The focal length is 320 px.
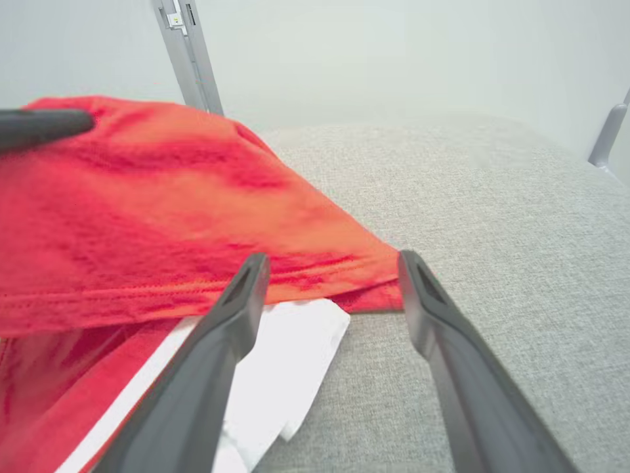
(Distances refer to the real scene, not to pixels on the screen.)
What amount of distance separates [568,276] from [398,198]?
0.131 m

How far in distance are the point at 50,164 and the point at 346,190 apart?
210 millimetres

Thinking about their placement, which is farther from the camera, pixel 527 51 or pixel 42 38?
pixel 527 51

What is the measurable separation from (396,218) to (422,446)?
6.13 inches

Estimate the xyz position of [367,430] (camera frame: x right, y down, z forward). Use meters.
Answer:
(0.025, 0.092, 0.151)

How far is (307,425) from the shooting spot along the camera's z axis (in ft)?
0.506

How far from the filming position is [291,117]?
66.1cm

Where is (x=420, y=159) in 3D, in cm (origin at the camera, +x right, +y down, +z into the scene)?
(10.6, -7.8, 32.4)

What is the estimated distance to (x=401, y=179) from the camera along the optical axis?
29.5 centimetres

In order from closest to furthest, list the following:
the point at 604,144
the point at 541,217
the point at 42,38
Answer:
the point at 541,217 → the point at 42,38 → the point at 604,144

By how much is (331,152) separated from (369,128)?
78mm

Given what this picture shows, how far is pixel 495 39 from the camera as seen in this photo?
1.992 ft

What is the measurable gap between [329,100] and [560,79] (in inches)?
20.26

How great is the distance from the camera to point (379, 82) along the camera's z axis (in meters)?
0.634

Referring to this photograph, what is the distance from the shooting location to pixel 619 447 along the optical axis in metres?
0.138

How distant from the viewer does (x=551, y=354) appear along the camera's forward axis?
0.169m

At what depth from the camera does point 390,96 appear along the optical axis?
2.148 ft

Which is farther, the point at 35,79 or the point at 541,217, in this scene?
the point at 35,79

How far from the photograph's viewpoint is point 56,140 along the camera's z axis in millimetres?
115

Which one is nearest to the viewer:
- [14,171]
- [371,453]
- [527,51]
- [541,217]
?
[14,171]

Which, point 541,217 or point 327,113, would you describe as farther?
point 327,113

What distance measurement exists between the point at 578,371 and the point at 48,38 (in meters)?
0.807

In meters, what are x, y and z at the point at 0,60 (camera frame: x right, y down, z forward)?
(-0.550, -0.308, 0.540)
